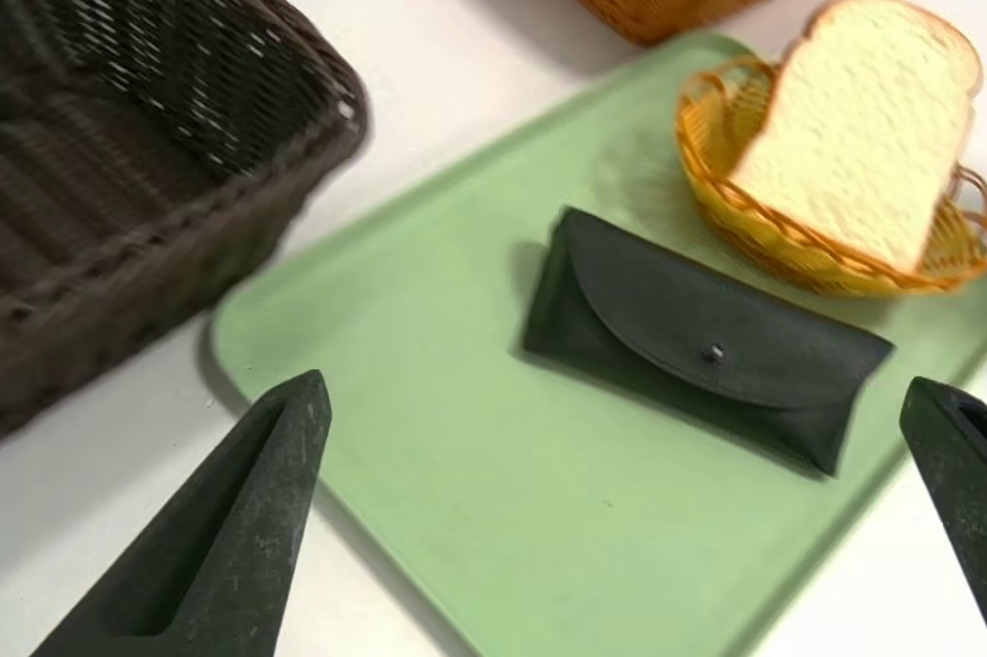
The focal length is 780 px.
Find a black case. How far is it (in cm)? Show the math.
Position in the image: (641, 319)
Endpoints: (543, 276), (851, 406)
Size in the image = √((851 − 543)² + (406 − 276)²) = 334 px
Physical size ≈ 15.8 cm
Distance = focal length × physical size ÷ size in the image = 780 × 15.8 ÷ 334 = 36.9 cm
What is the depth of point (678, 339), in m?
0.35
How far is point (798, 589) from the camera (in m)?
0.34
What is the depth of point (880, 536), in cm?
37.1
